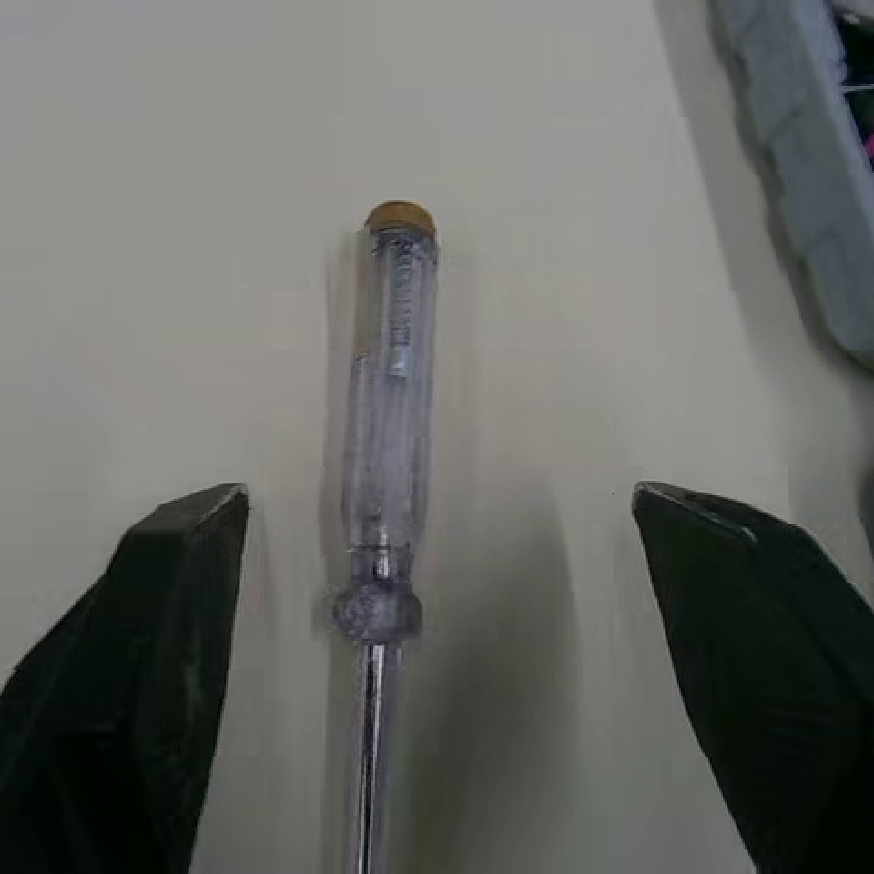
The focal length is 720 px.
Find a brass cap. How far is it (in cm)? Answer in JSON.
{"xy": [399, 213], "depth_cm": 11.7}
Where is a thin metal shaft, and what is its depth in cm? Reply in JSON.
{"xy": [377, 660], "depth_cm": 10.1}
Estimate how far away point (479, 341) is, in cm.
12.7
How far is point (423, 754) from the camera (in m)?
0.104
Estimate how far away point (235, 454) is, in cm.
11.5
